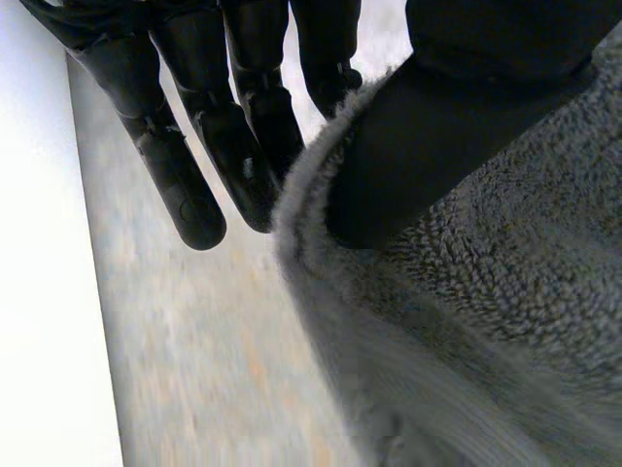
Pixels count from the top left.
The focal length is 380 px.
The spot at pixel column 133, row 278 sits 68.5 cm from the camera.
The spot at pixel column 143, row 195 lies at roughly 76.6 cm from the camera.
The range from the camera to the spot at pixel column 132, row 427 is 56.5 cm.
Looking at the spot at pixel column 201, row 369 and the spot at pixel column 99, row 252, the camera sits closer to the spot at pixel column 201, row 369.
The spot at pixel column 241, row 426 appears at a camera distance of 53.6 cm.
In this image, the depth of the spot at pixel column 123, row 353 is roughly 62.3 cm.
